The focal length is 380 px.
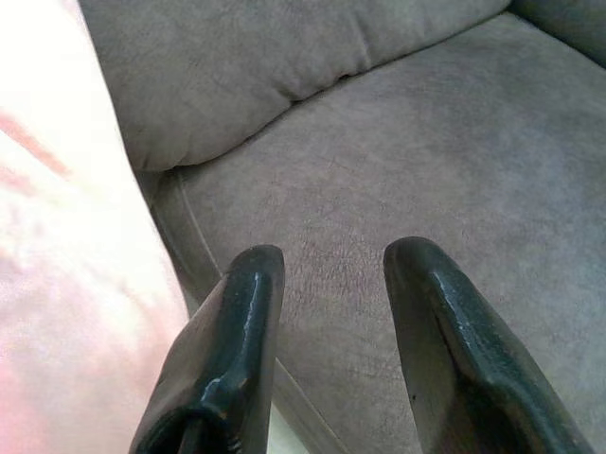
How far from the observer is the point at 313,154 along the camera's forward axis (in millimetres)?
320

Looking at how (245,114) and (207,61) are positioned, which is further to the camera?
(245,114)

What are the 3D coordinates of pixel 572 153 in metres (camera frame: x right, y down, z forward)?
(0.248, -0.057, 0.348)

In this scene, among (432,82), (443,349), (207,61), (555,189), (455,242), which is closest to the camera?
(443,349)

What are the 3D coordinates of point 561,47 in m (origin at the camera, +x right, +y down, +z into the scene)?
(0.304, -0.197, 0.446)

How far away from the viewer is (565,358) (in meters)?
0.265

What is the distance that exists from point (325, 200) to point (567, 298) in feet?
0.642

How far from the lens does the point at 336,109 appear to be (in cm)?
34.2

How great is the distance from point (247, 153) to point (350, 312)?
154 mm

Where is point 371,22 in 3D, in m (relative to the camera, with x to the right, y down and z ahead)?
(0.062, -0.175, 0.342)

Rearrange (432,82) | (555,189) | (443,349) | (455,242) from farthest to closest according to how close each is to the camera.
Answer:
(432,82), (555,189), (455,242), (443,349)

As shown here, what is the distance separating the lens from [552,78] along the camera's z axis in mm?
405

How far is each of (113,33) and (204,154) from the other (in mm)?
100

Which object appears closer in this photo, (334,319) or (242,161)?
(334,319)

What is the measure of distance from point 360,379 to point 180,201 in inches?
7.97

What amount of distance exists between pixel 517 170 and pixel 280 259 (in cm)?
30.6

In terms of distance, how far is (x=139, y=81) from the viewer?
248mm

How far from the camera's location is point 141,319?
0.159 meters

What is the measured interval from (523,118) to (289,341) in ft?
0.981

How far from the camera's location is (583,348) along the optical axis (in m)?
0.269

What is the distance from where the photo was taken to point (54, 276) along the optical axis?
0.144 m

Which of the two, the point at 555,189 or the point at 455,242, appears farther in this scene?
the point at 555,189

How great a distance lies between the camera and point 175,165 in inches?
11.78
